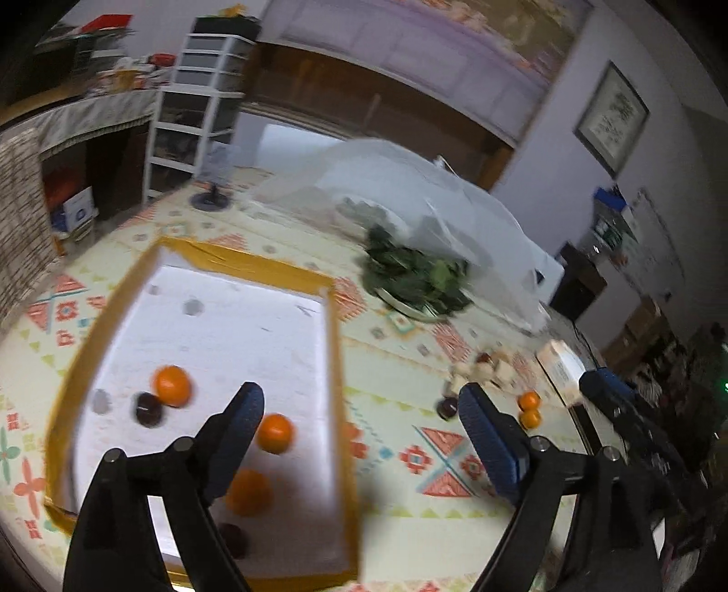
(1) Does the camera see point (211, 357) at a greater distance than the loose oranges at pixel (527, 404)? (Y/N)
Solution: N.
(2) I'd like the distance from the camera to point (345, 214). Round it.
Solution: 52 centimetres.
(3) Kindly provide the distance between the loose oranges at pixel (527, 404) and the tray at pixel (334, 364). Round it.
Solution: 31 centimetres.
(4) At what distance from the camera does the tray at pixel (334, 364) appear? Round it.
Solution: 26 centimetres.
